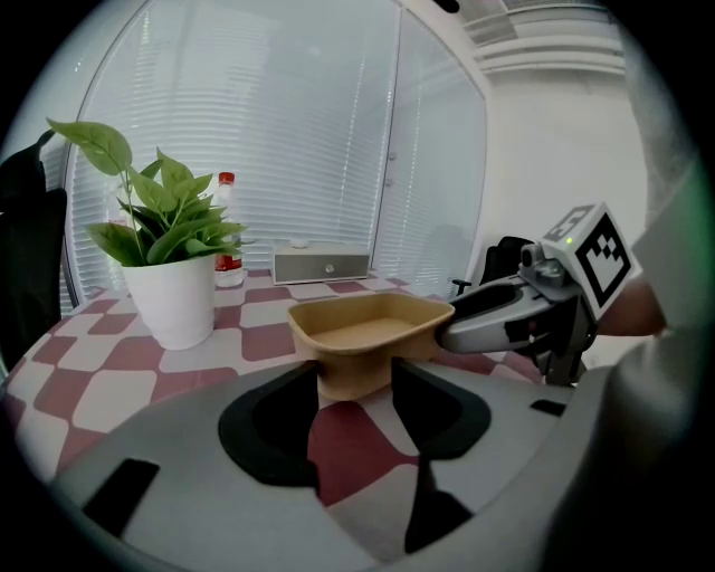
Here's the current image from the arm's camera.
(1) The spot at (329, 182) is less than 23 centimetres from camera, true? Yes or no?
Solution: no
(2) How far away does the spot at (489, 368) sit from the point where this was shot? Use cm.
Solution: 16.2
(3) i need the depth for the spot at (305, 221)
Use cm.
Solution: 50.9
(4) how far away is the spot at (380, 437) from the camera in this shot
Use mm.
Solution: 96
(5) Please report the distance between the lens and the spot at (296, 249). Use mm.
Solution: 382
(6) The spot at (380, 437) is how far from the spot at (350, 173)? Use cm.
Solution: 65.6
